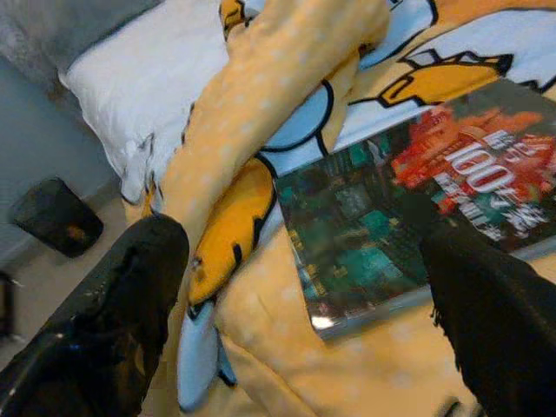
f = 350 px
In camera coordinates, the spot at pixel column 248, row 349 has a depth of 0.237m.
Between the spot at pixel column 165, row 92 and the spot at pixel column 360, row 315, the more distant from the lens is the spot at pixel column 165, row 92.
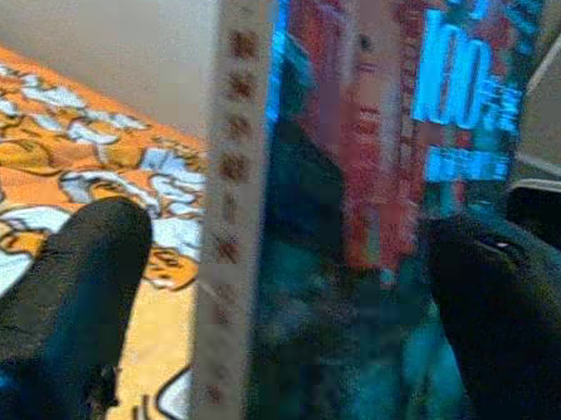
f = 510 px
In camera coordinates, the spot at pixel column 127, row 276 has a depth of 0.092m.
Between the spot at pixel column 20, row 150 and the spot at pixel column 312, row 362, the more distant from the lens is the spot at pixel column 20, row 150.
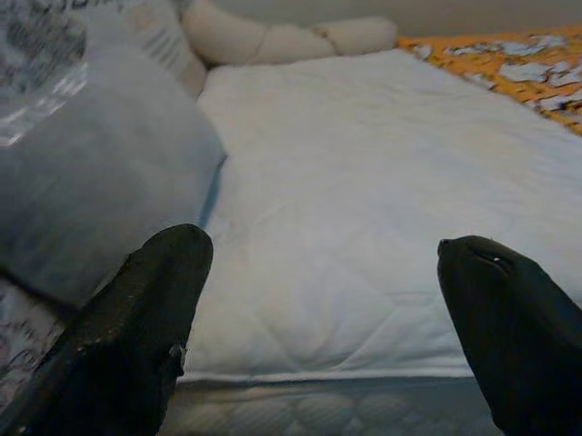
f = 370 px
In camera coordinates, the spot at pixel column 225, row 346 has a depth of 0.378m.
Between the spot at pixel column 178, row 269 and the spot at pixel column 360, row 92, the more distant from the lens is the spot at pixel column 360, row 92.
